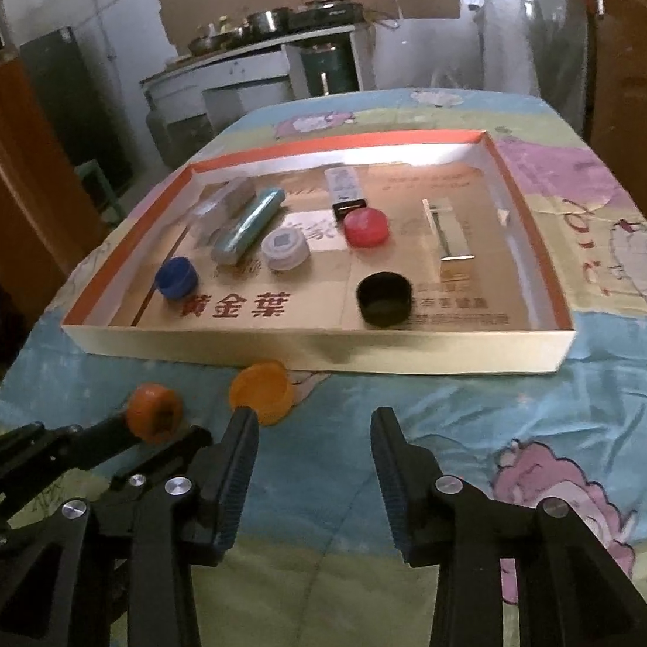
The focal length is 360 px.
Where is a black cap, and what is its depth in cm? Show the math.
Position in the image: (383, 295)
Edges: (357, 299), (412, 299)
Size in pixels = 412 − 357 = 55 px
Actual size ≈ 2.9 cm
Distance = focal length × actual size ÷ size in pixels = 360 × 2.9 ÷ 55 = 19.0 cm
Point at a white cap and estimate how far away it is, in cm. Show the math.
Position in the image: (286, 248)
Edges: (264, 257), (306, 239)
Size in pixels = √((306 − 264)² + (257 − 239)²) = 46 px
Actual size ≈ 2.8 cm
Distance = focal length × actual size ÷ size in pixels = 360 × 2.8 ÷ 46 = 21.9 cm
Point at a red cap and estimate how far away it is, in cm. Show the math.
Position in the image: (367, 224)
Edges: (343, 228), (388, 226)
Size in pixels = √((388 − 343)² + (228 − 226)²) = 45 px
Actual size ≈ 2.9 cm
Distance = focal length × actual size ÷ size in pixels = 360 × 2.9 ÷ 45 = 23.2 cm
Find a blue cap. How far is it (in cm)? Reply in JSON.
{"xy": [175, 279], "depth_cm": 23.3}
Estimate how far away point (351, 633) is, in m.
0.096
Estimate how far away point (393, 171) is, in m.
0.293
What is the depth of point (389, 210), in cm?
24.9
